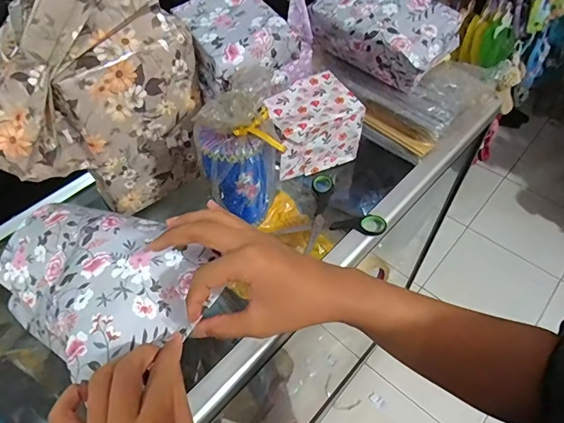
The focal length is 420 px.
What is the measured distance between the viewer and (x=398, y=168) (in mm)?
736

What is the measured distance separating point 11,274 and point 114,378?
25.6cm

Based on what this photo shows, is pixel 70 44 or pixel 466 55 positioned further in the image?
pixel 466 55

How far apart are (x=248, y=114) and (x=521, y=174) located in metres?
1.877

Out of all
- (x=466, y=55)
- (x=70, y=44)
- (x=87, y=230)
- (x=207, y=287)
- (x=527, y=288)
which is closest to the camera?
(x=207, y=287)

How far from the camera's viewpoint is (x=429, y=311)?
379 millimetres

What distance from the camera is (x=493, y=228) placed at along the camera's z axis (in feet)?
5.864

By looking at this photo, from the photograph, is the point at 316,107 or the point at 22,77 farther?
the point at 316,107

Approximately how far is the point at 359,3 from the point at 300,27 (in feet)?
0.370

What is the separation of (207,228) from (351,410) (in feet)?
4.060

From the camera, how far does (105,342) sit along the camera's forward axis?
35.0 cm

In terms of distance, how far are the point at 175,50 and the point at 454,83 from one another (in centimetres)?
43.5

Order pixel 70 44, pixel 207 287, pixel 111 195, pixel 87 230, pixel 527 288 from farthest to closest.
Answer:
pixel 527 288, pixel 111 195, pixel 87 230, pixel 70 44, pixel 207 287

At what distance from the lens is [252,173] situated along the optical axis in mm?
482

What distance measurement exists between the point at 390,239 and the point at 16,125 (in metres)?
0.821

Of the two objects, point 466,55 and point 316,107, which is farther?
point 466,55

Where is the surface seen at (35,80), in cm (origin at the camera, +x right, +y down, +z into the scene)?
(-24.5, -13.0, 40.6)

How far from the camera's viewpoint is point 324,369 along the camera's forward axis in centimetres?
142.6

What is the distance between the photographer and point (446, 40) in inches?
22.60

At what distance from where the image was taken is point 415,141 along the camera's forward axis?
0.620 metres

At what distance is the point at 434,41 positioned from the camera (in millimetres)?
566

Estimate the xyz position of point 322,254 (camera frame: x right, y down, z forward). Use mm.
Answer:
(70, 76, 734)

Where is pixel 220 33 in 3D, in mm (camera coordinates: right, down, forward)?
(-72, -206, 481)
